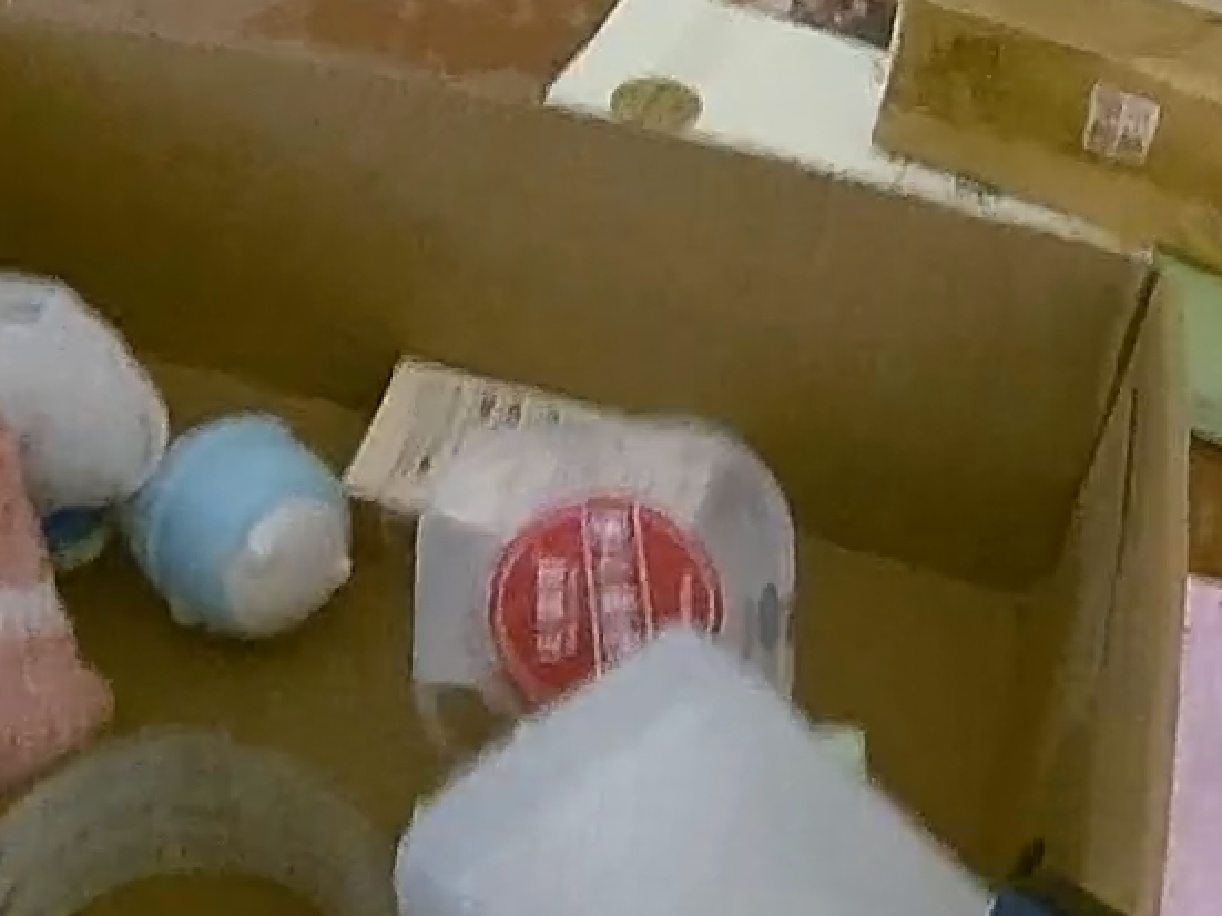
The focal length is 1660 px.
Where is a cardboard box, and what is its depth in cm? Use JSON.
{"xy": [965, 391], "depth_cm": 33.7}
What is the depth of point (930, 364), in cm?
33.6
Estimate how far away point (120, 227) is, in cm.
39.0
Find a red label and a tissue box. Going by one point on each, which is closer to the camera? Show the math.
Red label: at (597, 582), depth: about 31.3 cm
Tissue box: at (1163, 120), depth: about 40.4 cm
Comparison: 31.3 < 40.4
Closer to the camera: red label
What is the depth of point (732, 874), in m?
0.231
